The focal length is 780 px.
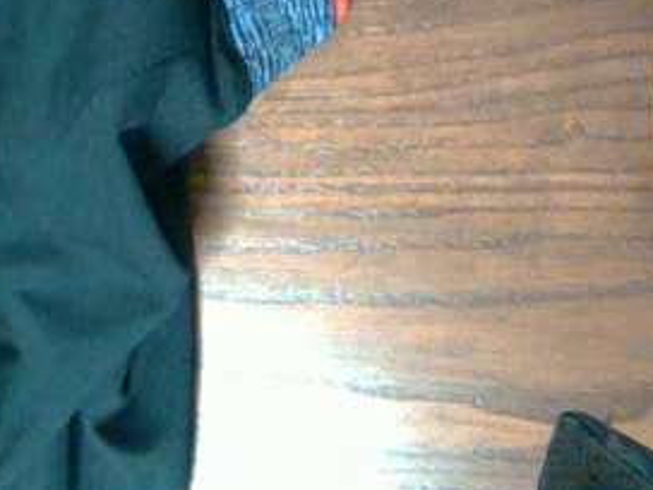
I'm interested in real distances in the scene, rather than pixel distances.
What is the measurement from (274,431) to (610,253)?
11.7 cm

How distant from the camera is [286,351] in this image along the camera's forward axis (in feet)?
0.863

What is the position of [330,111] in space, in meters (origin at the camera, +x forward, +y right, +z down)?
(0.253, 0.000, -0.043)

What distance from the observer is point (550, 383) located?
0.260 meters

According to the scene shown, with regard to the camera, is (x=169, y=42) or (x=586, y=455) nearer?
(x=586, y=455)

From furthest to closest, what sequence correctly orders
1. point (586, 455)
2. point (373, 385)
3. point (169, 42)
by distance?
1. point (373, 385)
2. point (169, 42)
3. point (586, 455)

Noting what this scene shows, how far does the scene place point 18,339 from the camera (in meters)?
0.267

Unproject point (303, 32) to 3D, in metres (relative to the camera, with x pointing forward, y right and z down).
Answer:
(0.243, -0.007, -0.066)

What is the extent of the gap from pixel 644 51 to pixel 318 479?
165mm

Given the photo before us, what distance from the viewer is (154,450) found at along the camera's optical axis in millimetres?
266

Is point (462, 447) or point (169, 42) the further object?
point (462, 447)

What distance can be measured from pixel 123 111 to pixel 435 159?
0.100 m

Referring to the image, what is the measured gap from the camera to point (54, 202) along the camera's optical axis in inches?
10.23

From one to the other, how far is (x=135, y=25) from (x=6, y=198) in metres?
0.078

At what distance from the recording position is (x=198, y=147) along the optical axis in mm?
258

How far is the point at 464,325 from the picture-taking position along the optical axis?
0.259 metres

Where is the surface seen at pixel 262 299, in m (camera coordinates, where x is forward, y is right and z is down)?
(0.261, -0.022, 0.018)

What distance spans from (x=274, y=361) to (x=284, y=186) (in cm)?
5.8

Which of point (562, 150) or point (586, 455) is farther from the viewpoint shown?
point (562, 150)

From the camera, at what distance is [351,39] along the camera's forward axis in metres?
0.250

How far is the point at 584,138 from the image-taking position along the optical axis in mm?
251

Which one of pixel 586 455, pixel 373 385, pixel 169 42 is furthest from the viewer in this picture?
pixel 373 385

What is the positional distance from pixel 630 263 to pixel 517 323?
0.036 m
